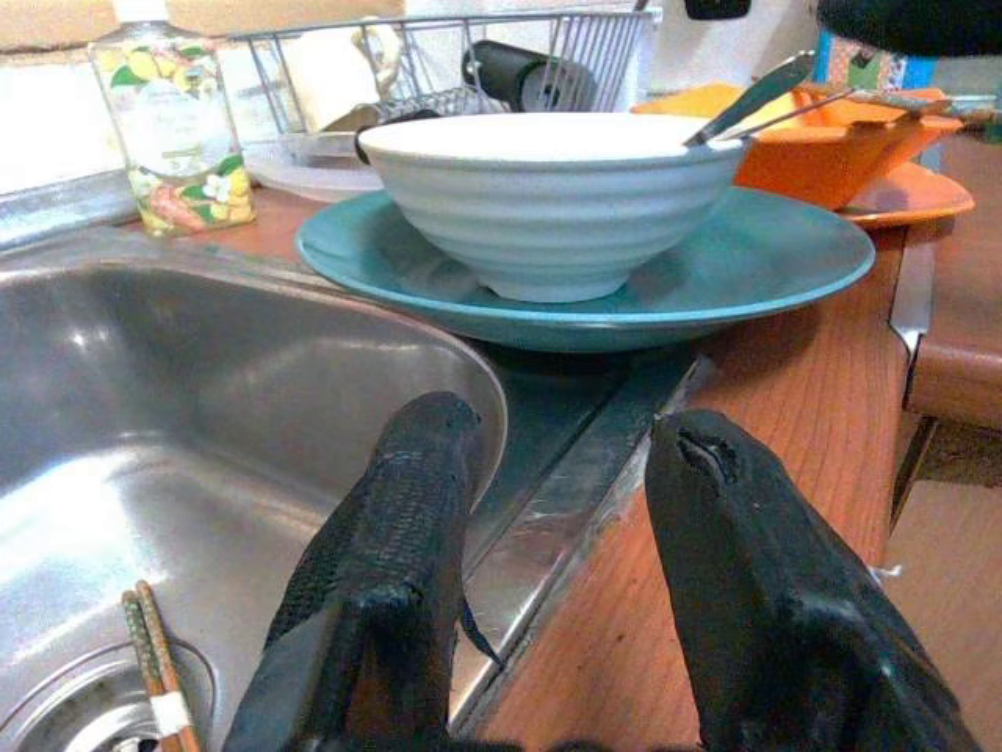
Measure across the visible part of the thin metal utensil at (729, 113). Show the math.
Real span ≈ 4.5 cm
Endpoints: (684, 144), (813, 58)
Span in the image = √((813 − 684)² + (144 − 58)²) = 155 px
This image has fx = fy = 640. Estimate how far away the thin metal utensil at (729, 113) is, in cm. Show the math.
Distance from the camera = focal length × real span ÷ span in the image = 640 × 4.5 ÷ 155 = 18.6 cm
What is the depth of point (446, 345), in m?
0.271
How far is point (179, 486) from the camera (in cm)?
42.8
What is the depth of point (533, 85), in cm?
56.3
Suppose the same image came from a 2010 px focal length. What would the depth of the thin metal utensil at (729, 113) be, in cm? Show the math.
Distance from the camera = focal length × real span ÷ span in the image = 2010 × 4.5 ÷ 155 = 58.4 cm
